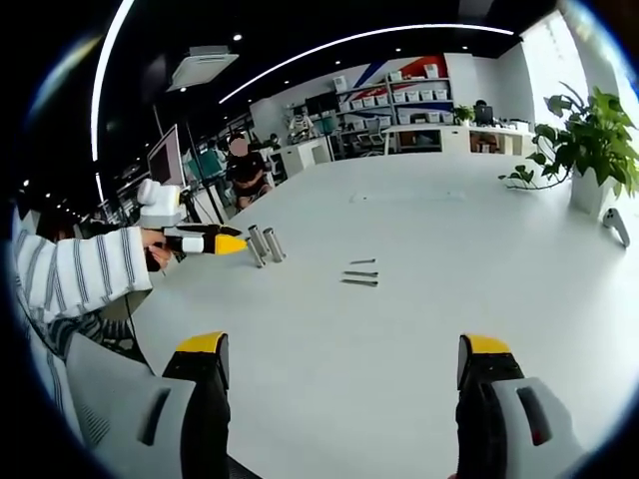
Need the farther of the spot at pixel [360, 372] and the spot at pixel [245, 289] from the camera.
A: the spot at pixel [360, 372]
B: the spot at pixel [245, 289]
Answer:
B
Need the farther of the spot at pixel [455, 169] and the spot at pixel [417, 335] from the camera.
A: the spot at pixel [455, 169]
B: the spot at pixel [417, 335]
Answer:
A
Estimate how far from the lens the spot at pixel [329, 368] is.
A: 194 mm
B: 397 mm
Answer:
A
How far is it from the spot at pixel [329, 368] over to the spot at pixel [373, 346]?
A: 52 mm
B: 26 mm
Answer:
A
If I'm looking through this camera, how far away is the spot at pixel [370, 82]?
A: 4009 mm
B: 2678 mm
C: 1788 mm
Answer:
A
I need the actual distance from the spot at pixel [455, 169] to the spot at pixel [370, 82], not the on-screen one.
A: 2486 mm
B: 1227 mm
C: 606 mm
D: 5033 mm
Answer:
D
